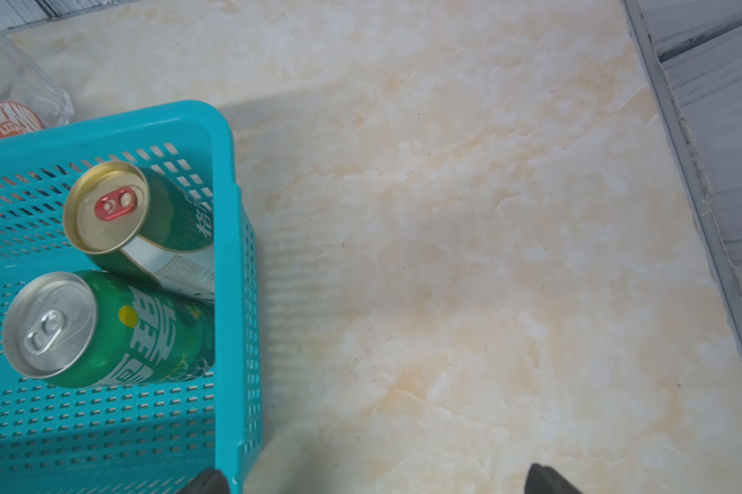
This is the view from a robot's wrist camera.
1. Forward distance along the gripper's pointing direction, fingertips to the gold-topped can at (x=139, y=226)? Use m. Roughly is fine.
Around 0.11 metres forward.
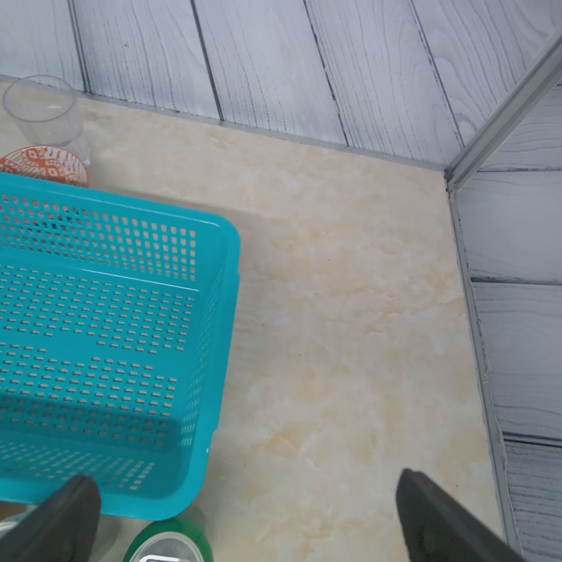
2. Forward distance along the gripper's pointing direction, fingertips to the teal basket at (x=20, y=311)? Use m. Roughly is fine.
Around 0.26 metres forward.
